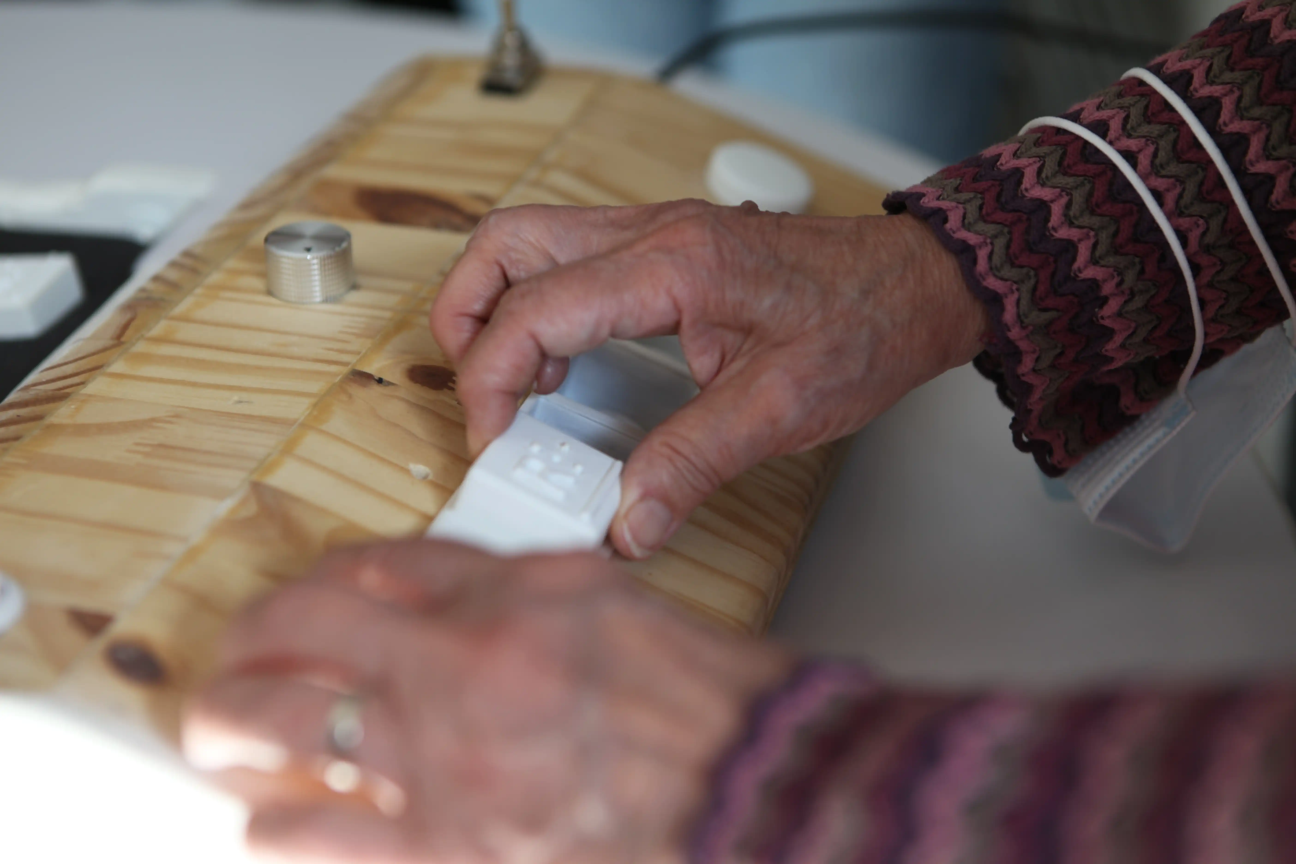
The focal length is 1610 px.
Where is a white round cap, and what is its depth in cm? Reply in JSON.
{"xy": [758, 178], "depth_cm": 56.3}
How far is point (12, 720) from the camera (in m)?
0.351
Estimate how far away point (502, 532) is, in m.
0.389
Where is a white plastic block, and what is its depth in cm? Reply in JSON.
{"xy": [568, 454], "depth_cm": 40.4}
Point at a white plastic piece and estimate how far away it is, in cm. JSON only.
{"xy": [534, 492], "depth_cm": 39.4}
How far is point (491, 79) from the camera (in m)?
0.617
